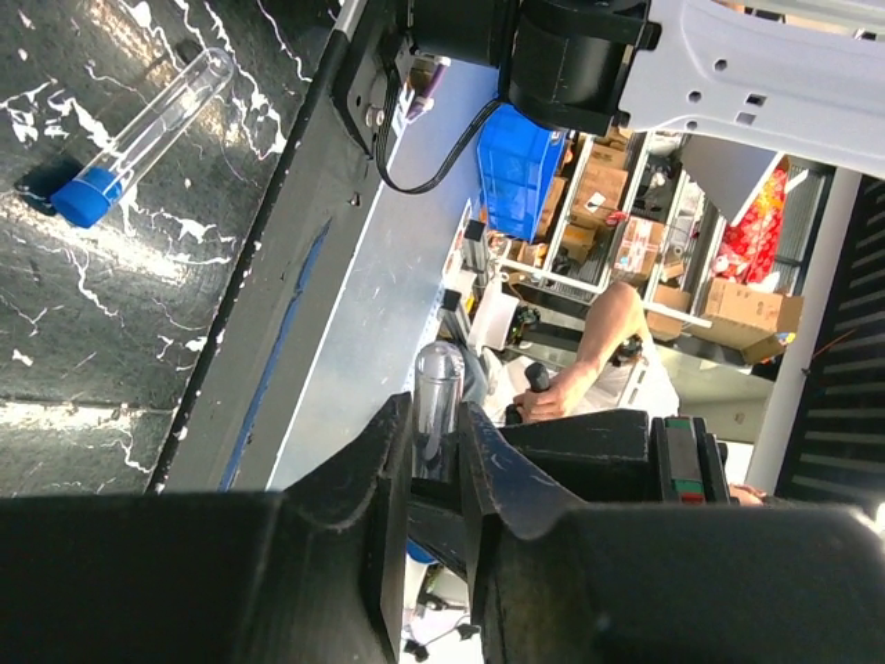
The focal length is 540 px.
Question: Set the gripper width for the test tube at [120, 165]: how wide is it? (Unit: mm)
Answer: Approximately 16 mm.

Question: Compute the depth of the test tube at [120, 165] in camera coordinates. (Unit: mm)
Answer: Approximately 178 mm.

